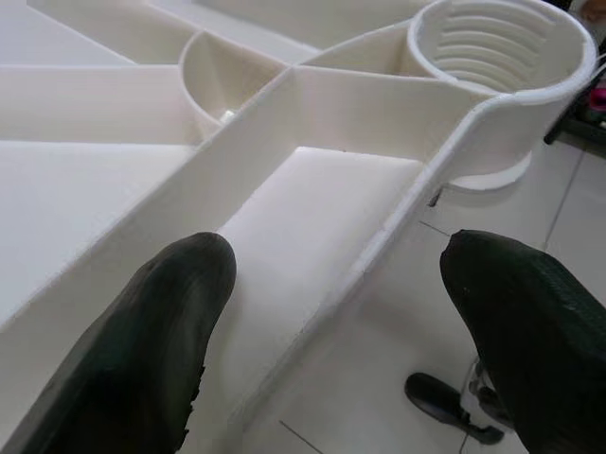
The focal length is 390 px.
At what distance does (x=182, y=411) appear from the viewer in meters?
0.066

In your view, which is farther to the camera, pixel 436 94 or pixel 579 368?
pixel 436 94

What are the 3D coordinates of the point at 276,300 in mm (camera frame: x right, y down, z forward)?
(-9, 22, 111)

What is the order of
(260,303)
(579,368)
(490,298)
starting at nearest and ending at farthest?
(579,368) → (490,298) → (260,303)

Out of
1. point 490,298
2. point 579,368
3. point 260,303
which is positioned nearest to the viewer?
point 579,368

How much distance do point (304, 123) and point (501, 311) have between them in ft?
0.322

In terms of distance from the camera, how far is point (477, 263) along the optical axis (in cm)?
8.4

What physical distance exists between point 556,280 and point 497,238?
23mm

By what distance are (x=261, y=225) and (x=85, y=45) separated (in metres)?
0.145

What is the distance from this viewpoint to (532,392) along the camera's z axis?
0.213 feet

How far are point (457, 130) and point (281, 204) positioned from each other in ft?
0.199

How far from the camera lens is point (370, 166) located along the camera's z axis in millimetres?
142

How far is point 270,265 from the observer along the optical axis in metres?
0.118

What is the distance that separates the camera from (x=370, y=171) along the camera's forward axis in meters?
0.141

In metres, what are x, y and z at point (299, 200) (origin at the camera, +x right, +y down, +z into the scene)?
(-0.002, -0.009, 0.134)

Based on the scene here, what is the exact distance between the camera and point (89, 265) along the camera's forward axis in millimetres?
90

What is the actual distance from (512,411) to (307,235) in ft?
0.244

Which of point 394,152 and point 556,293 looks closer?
point 556,293

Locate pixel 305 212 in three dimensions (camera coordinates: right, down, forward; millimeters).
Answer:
(0, -5, 131)

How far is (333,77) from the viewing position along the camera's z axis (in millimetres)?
131

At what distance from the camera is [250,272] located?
4.56 inches

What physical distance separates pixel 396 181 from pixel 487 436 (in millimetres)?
724

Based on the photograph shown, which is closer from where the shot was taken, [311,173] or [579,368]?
[579,368]
